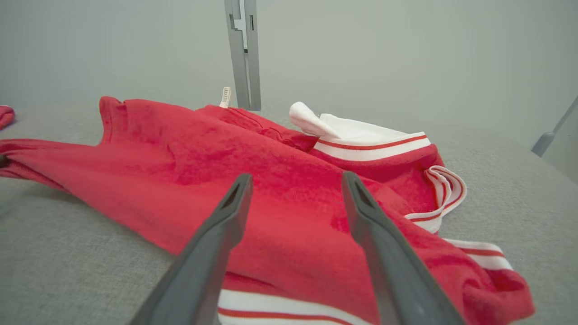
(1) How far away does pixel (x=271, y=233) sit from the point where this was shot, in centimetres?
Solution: The depth is 16.3 centimetres.
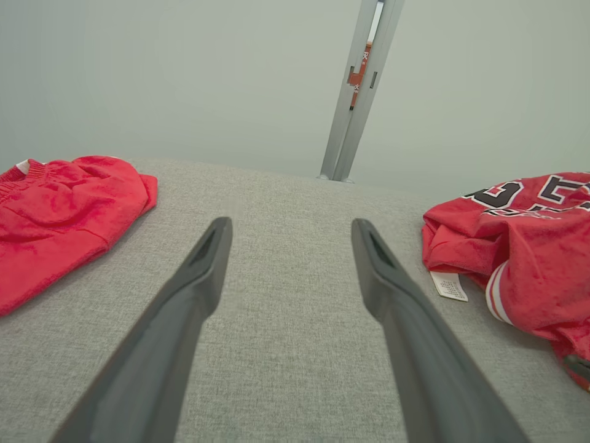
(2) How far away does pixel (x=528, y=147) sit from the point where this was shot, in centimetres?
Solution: The depth is 77.2 centimetres.
